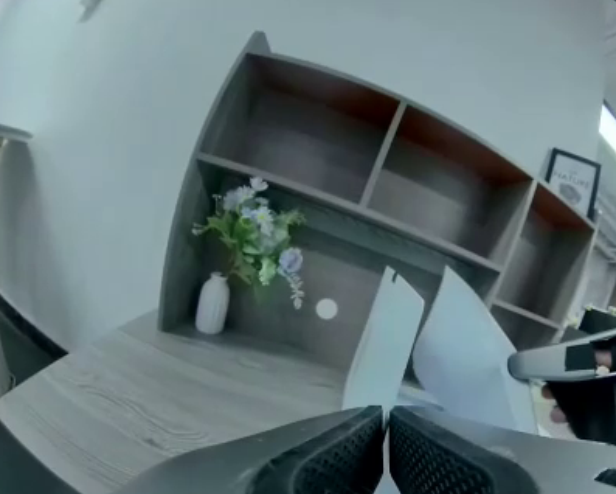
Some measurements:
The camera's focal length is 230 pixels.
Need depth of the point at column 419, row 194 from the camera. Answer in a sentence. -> Measured from the camera, the point at column 419, row 194 is 49.3 centimeters away.
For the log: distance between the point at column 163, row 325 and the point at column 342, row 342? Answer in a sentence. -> The Euclidean distance from the point at column 163, row 325 to the point at column 342, row 342 measures 39.1 centimeters.
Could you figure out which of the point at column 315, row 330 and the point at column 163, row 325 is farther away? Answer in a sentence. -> Of the point at column 315, row 330 and the point at column 163, row 325, the more remote from the camera is the point at column 315, row 330.
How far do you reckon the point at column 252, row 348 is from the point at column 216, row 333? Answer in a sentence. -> distance from the point at column 252, row 348 to the point at column 216, row 333 is roughly 8.8 centimeters
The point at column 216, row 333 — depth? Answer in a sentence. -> From the look of it, the point at column 216, row 333 is 50.5 centimeters from the camera.
